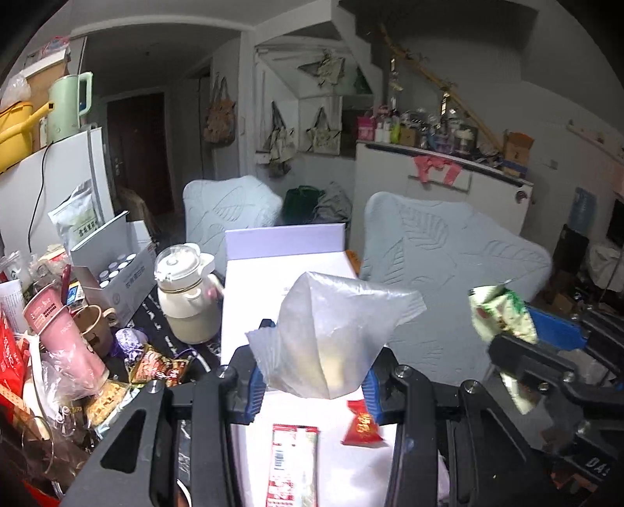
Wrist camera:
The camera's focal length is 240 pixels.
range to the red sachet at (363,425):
23.5 centimetres
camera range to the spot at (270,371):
8.3 centimetres
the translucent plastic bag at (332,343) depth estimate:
8.2 centimetres
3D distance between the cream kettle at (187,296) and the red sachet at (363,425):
29.5 centimetres
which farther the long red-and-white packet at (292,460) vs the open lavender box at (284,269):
the open lavender box
